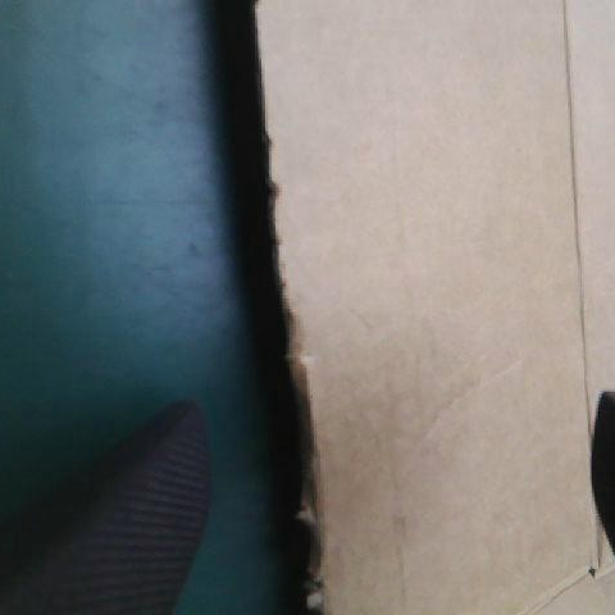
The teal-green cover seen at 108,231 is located 0.08 m from the end effector's fingertips.
